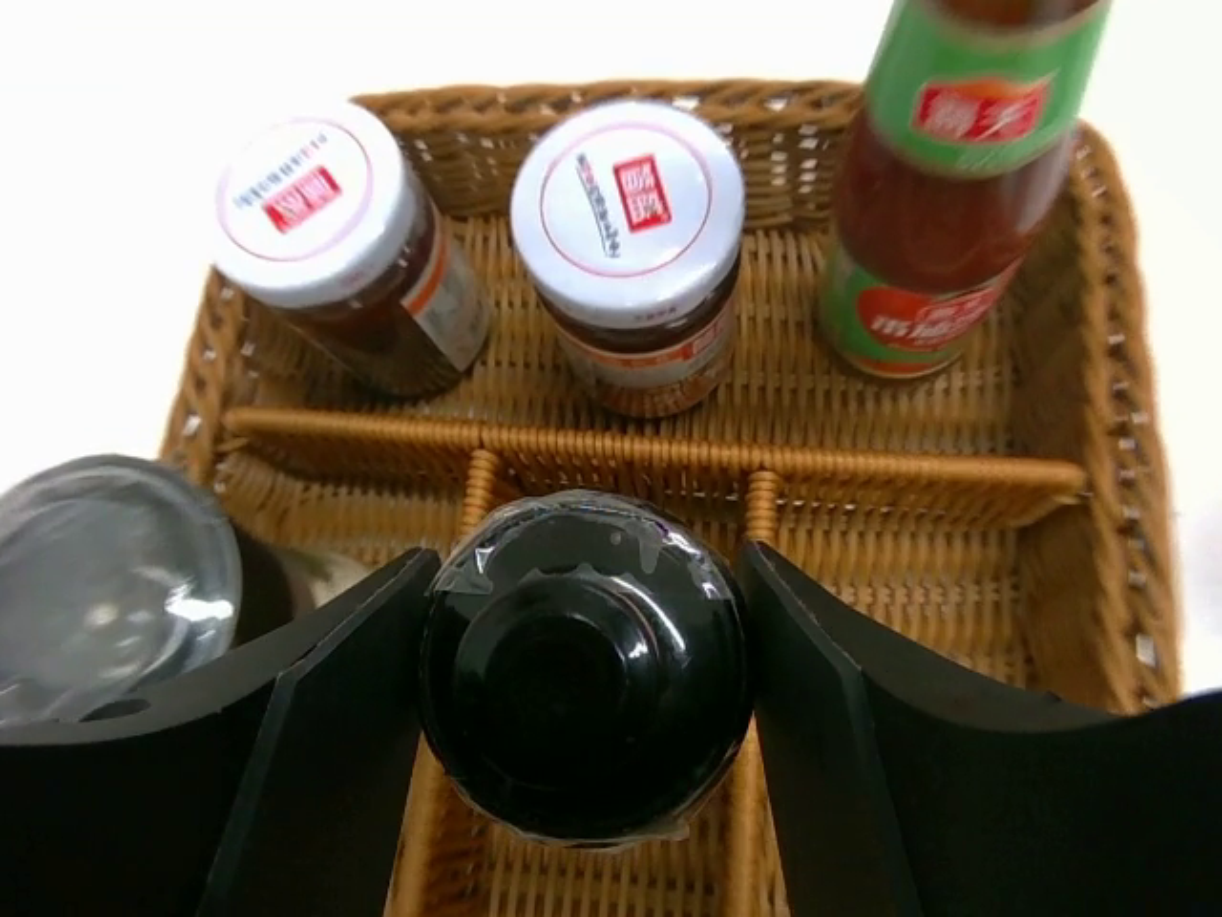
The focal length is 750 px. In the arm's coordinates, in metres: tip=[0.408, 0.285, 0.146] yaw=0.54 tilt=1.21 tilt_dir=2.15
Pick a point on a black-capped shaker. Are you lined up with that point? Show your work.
Black-capped shaker: pixel (583, 688)
Spot straight below the gripper: (589, 562)
Gap right in the image ≈ 0.005 m
Gap up in the image ≈ -0.026 m
Image right, in the arm's axes = (cos(yaw), sin(yaw)) = (cos(0.54), sin(0.54)) = (0.858, 0.514)
Image up, in the arm's axes = (-sin(yaw), cos(yaw)) = (-0.514, 0.858)
Move = gap right · image right + gap up · image up = 0.005 · (0.858, 0.514) + (-0.026) · (-0.514, 0.858) = (0.018, -0.020) m
Goal = tip + move = (0.408, 0.285) + (0.018, -0.020) = (0.426, 0.265) m
Distance to move = √(0.018² + (-0.020)²) = 0.027 m
Lined up (within 0.02 m)? 0.027 ≥ 0.02, so no
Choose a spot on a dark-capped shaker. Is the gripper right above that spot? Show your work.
Dark-capped shaker: pixel (104, 574)
Spot straight below the gripper: (589, 562)
Gap right in the image ≈ -0.089 m
Gap up in the image ≈ -0.004 m
Image right, in the arm's axes = (cos(yaw), sin(yaw)) = (cos(0.54), sin(0.54)) = (0.858, 0.514)
Image up, in the arm's axes = (-sin(yaw), cos(yaw)) = (-0.514, 0.858)
Move = gap right · image right + gap up · image up = -0.089 · (0.858, 0.514) + (-0.004) · (-0.514, 0.858) = (-0.074, -0.049) m
Goal = tip + move = (0.408, 0.285) + (-0.074, -0.049) = (0.334, 0.236) m
Distance to move = √((-0.074)² + (-0.049)²) = 0.089 m
Lined up (within 0.02 m)? 0.089 ≥ 0.02, so no
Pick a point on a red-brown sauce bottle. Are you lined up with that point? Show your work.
Red-brown sauce bottle: pixel (934, 211)
Spot straight below the gripper: (589, 562)
Gap right in the image ≈ 0.076 m
Gap up in the image ≈ 0.072 m
Image right, in the arm's axes = (cos(yaw), sin(yaw)) = (cos(0.54), sin(0.54)) = (0.858, 0.514)
Image up, in the arm's axes = (-sin(yaw), cos(yaw)) = (-0.514, 0.858)
Move = gap right · image right + gap up · image up = 0.076 · (0.858, 0.514) + 0.072 · (-0.514, 0.858) = (0.028, 0.101) m
Goal = tip + move = (0.408, 0.285) + (0.028, 0.101) = (0.436, 0.386) m
Distance to move = √(0.028² + 0.101²) = 0.105 m
Lined up (within 0.02 m)? 0.105 ≥ 0.02, so no
